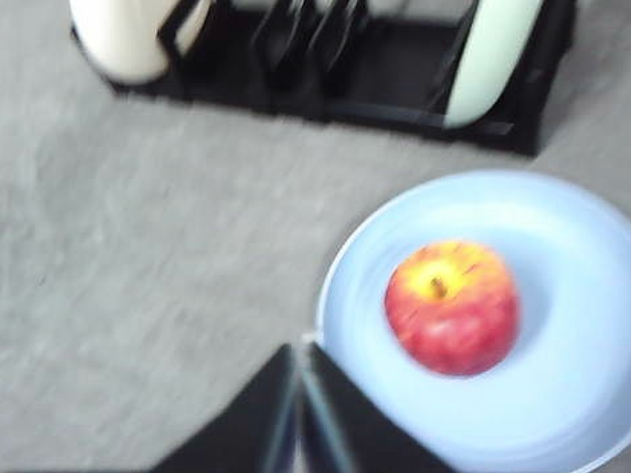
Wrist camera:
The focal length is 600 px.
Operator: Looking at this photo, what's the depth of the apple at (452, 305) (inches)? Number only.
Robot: 12.4
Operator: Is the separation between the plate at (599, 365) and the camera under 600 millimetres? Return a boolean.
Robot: true
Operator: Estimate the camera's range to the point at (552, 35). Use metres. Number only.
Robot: 0.377
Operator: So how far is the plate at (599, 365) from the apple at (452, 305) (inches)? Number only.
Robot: 4.0
